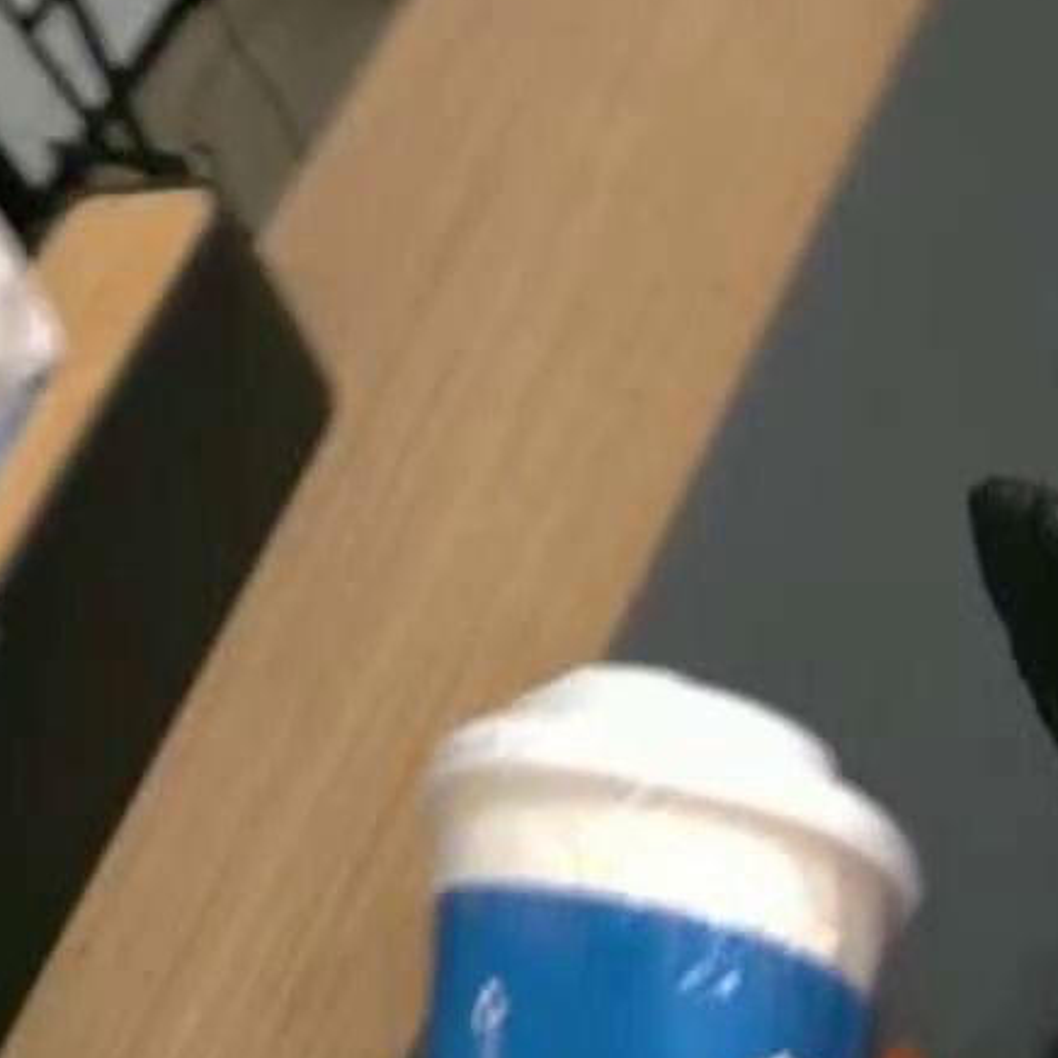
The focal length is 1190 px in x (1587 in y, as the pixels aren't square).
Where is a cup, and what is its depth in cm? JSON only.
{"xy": [670, 899], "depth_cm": 18.7}
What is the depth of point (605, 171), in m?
0.408
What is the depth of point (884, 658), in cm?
27.3
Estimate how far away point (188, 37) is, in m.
2.424
